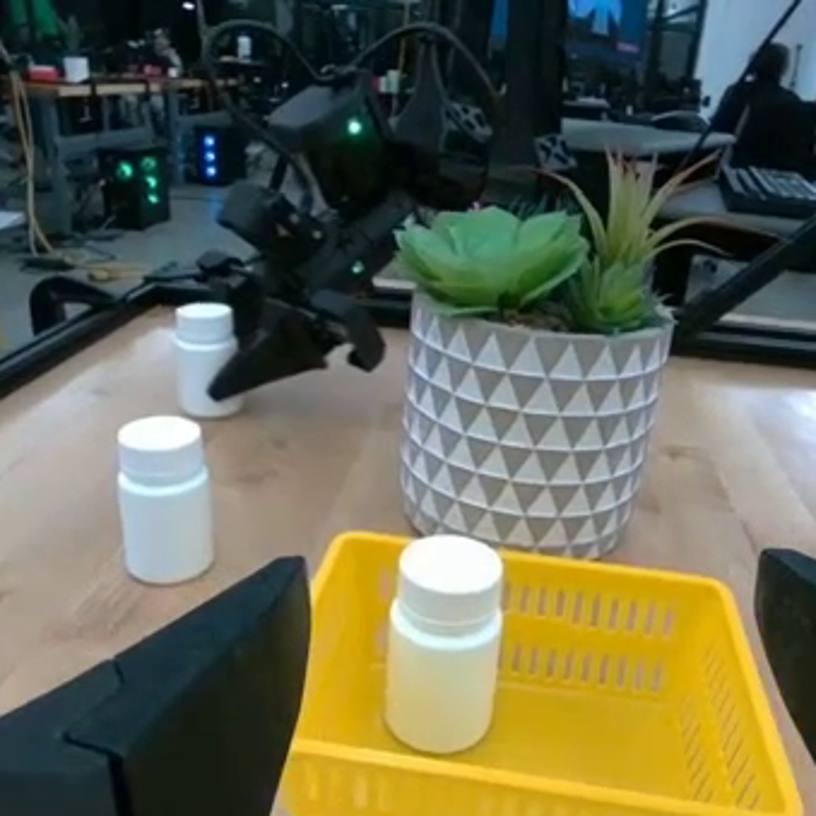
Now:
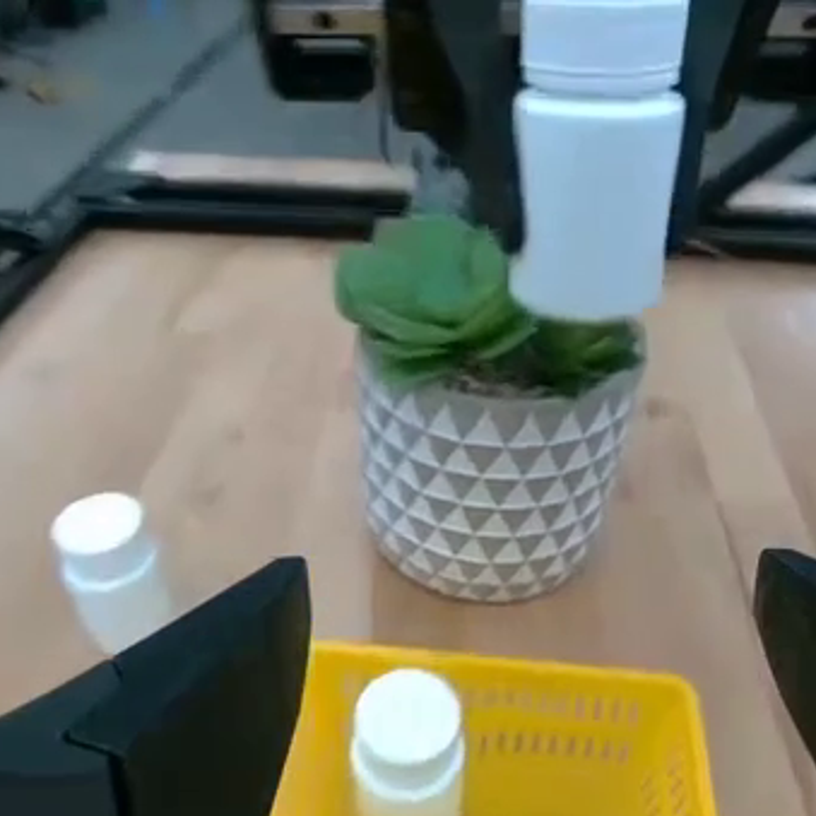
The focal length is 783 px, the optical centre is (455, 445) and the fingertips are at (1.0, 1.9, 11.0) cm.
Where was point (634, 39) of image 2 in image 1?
out of view
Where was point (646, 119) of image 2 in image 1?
out of view
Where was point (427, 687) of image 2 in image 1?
[470, 545]
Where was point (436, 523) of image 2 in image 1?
[475, 468]
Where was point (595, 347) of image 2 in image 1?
[628, 298]
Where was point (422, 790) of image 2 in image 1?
[463, 640]
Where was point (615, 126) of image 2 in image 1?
out of view
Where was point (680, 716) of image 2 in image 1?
[718, 613]
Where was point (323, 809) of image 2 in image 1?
[355, 692]
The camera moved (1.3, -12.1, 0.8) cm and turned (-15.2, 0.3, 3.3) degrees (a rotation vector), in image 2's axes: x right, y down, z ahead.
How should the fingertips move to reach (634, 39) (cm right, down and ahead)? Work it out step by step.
Match in image 1: out of view, so can't triangulate
Estimated depth ~ 15.6 cm
Right of the camera = (x - centre x) * depth / focal length = (634 - 455) * 15.6 / 783 = 3.6 cm
Down from the camera = (y - centre y) * depth / focal length = (39 - 445) * 15.6 / 783 = -8.1 cm
From the fingertips = (right, down, depth) - fingertips = (3.6, -8.1, 15.6) - (1.0, 1.9, 11.0) = (2.6, -10.0, 4.6) cm
Is that point where the fingertips would close? no
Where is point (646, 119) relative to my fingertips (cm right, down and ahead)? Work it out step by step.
Match in image 1: out of view, so can't triangulate
Estimated depth ~ 16.4 cm
Right of the camera = (x - centre x) * depth / focal length = (646 - 455) * 16.4 / 783 = 4.0 cm
Down from the camera = (y - centre y) * depth / focal length = (119 - 445) * 16.4 / 783 = -6.8 cm
From the fingertips = (right, down, depth) - fingertips = (4.0, -6.8, 16.4) - (1.0, 1.9, 11.0) = (3.0, -8.7, 5.4) cm
Is that point where the fingertips would close? no
